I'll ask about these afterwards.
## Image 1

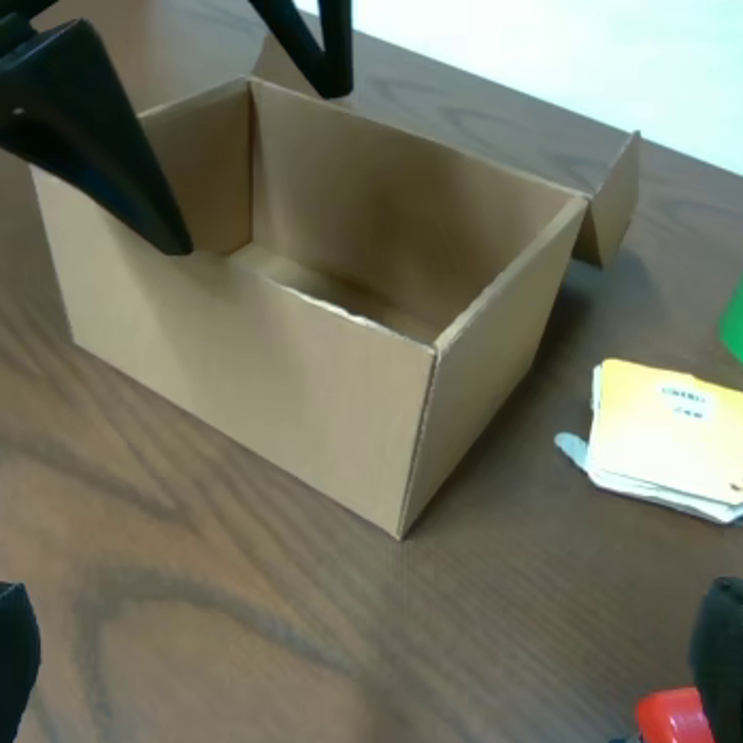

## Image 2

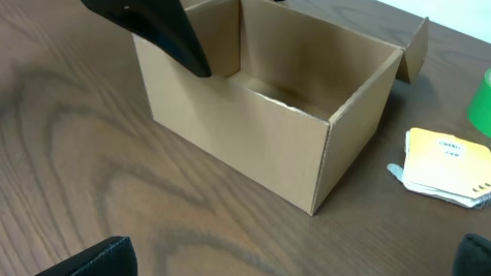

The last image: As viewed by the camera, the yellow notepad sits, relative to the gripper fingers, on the right.
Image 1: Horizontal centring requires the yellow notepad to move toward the left.
